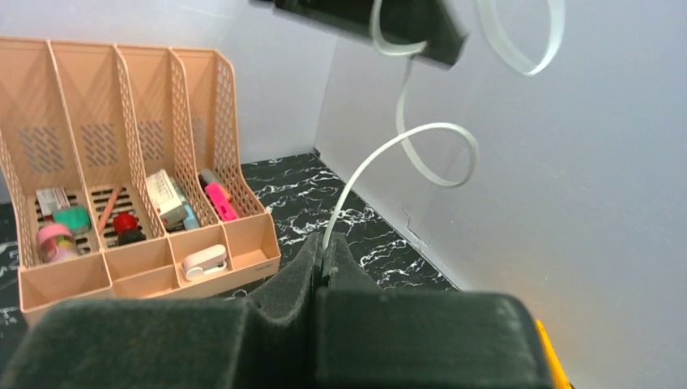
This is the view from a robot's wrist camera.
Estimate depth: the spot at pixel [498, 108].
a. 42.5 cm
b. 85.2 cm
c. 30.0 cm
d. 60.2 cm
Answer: d
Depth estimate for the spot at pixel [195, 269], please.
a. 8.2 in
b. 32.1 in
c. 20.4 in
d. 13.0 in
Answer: c
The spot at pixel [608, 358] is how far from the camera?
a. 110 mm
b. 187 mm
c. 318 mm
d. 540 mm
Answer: d
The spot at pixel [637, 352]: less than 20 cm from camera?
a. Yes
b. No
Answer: b
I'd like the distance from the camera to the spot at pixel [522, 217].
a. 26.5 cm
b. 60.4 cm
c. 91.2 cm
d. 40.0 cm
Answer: b
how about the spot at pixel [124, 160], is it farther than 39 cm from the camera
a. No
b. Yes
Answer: b
